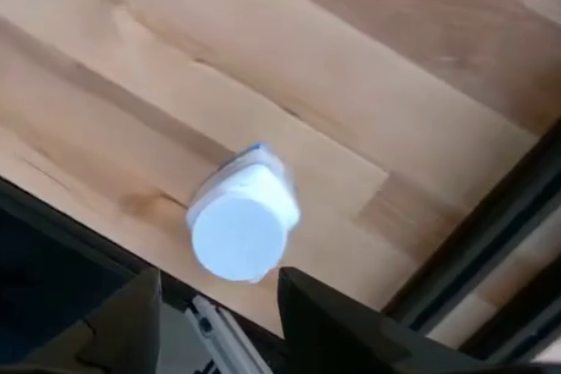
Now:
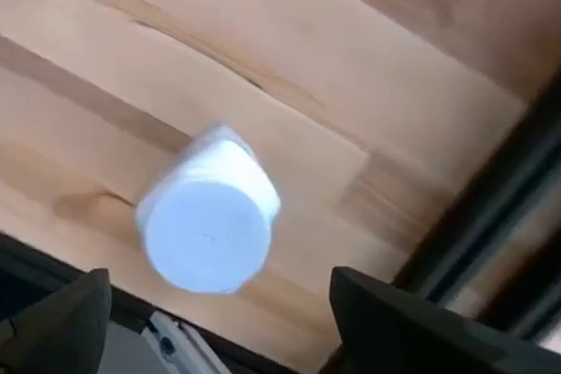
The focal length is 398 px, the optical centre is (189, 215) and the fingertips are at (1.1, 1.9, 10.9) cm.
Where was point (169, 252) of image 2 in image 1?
[207, 248]
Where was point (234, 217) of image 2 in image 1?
[260, 228]
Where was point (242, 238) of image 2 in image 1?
[264, 244]
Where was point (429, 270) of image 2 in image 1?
[438, 277]
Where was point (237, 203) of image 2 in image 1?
[263, 217]
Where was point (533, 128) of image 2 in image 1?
[540, 160]
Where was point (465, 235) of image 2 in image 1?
[471, 249]
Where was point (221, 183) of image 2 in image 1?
[253, 200]
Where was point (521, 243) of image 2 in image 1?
[527, 259]
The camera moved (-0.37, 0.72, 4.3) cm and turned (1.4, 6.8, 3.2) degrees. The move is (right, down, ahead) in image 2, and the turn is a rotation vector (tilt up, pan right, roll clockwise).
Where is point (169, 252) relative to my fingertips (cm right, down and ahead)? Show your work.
In image 1: (207, 248)
Lens distortion: small
With the camera's turn undone = (207, 248) rotated by (-1.4, -6.8, -3.2) degrees = (162, 258)
Disparity in x = 162 − 169 = -7 px, too small to triangulate
Estimated depth ≈ 12.8 cm
Right of the camera = (x − centre x) × depth / focal length = (169 − 189) × 12.8 / 398 = -0.6 cm
Down from the camera = (y − centre y) × depth / focal length = (252 − 215) × 12.8 / 398 = 1.2 cm
Offset = (right, down, depth) − fingertips = (-0.6, 1.2, 12.8) − (1.1, 1.9, 10.9) = (-1.7, -0.7, 1.9) cm
Between the fingers? no
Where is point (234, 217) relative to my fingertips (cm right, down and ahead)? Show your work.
In image 1: (260, 228)
Lens distortion: small
With the camera's turn undone = (260, 228) rotated by (-1.4, -6.8, -3.2) degrees = (213, 235)
Disparity in x = 213 − 234 = -21 px
Pixels from centre = 213 − 189 = 24 px
Depth = (focal length × move right − pixels from centre × move ahead) / disparity = (398 × (-0.37) − 24 × 4.3) / (-21) = (-147.26 − 103.2) / (-21) = -250.46 / (-21) = 11.9 cm
Right of the camera = (x − centre x) × depth / focal length = (234 − 189) × 11.9 / 398 = 1.3 cm
Down from the camera = (y − centre y) × depth / focal length = (217 − 215) × 11.9 / 398 = 0.1 cm
Offset = (right, down, depth) − fingertips = (1.3, 0.1, 11.9) − (1.1, 1.9, 10.9) = (0.2, -1.8, 1.0) cm
Between the fingers? no
